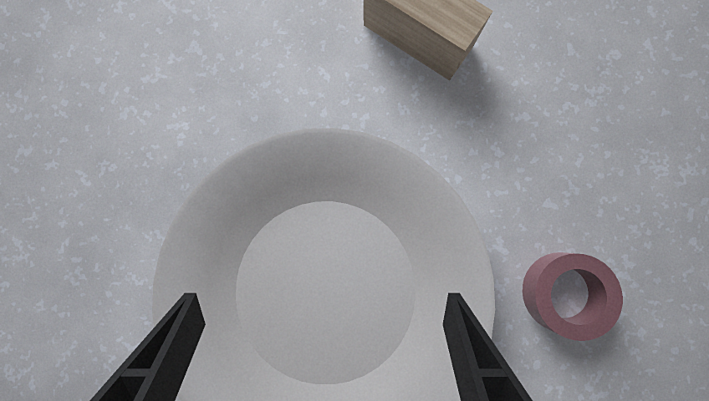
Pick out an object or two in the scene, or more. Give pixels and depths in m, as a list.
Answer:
- plate [323,272]: 0.243 m
- block [429,28]: 0.218 m

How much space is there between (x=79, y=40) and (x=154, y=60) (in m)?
0.056

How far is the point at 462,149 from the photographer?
0.826 ft

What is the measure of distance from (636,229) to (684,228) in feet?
0.097

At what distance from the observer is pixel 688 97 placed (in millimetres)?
250

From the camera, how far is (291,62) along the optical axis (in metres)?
0.262

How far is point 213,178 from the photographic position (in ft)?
0.761

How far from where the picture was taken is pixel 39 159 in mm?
261

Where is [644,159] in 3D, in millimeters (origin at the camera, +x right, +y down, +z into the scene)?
(188, -27, 247)

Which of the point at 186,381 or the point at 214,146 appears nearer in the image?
the point at 186,381

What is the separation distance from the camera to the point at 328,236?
0.245m

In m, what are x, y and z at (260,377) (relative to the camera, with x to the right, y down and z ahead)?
(-0.058, 0.109, 0.235)

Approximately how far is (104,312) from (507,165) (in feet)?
0.920

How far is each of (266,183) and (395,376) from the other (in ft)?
0.469

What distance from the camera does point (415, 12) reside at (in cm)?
21.9

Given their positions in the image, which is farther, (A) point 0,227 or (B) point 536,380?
(A) point 0,227

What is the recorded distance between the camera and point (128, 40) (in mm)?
267
